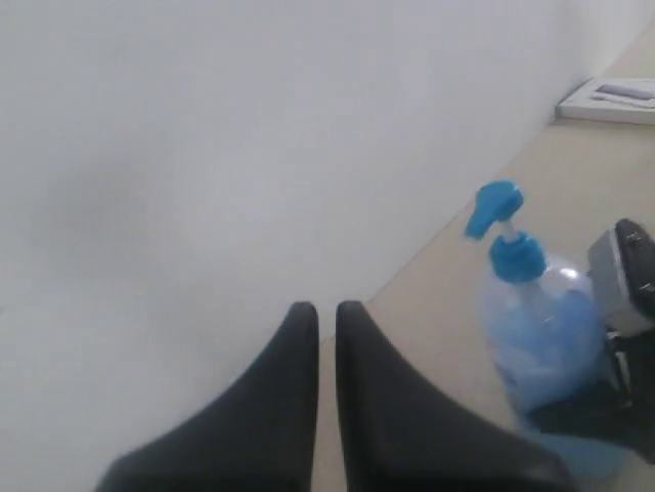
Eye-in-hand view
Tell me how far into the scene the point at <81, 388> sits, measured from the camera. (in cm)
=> It's 43.9 cm away.
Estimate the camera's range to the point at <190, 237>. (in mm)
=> 466 mm from the camera.
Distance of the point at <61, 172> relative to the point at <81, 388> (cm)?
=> About 19.0 cm.
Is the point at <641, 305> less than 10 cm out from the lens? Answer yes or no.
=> no
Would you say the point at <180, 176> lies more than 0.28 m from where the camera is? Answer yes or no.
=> yes
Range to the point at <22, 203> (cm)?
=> I'd say 37.0 cm.
